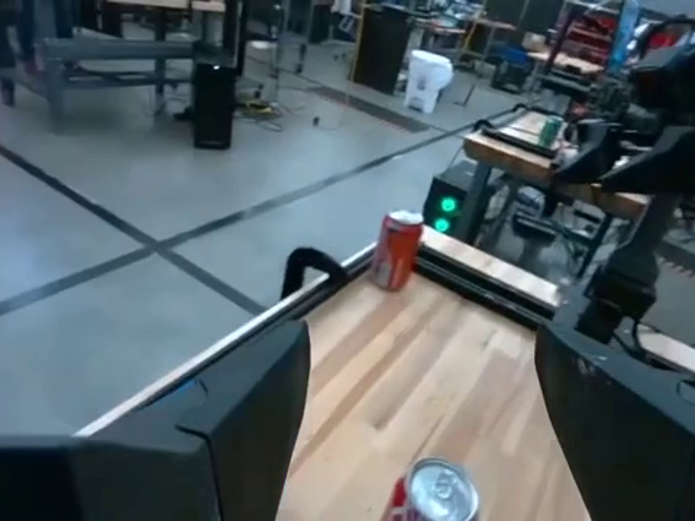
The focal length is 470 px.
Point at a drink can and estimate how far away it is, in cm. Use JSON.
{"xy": [403, 223], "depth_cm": 70.1}
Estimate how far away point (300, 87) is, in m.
5.161
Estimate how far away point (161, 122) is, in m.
3.517
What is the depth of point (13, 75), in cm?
311.6
